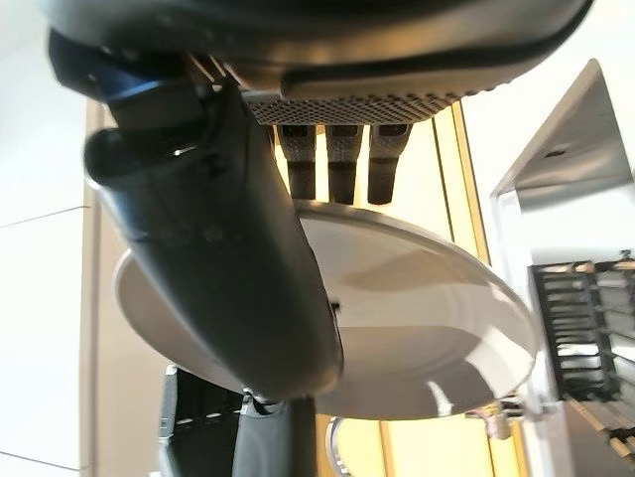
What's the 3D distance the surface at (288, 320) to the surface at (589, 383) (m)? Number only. 0.55
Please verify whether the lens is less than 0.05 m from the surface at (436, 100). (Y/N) N
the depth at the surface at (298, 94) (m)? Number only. 0.06
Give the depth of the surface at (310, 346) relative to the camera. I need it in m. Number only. 0.08
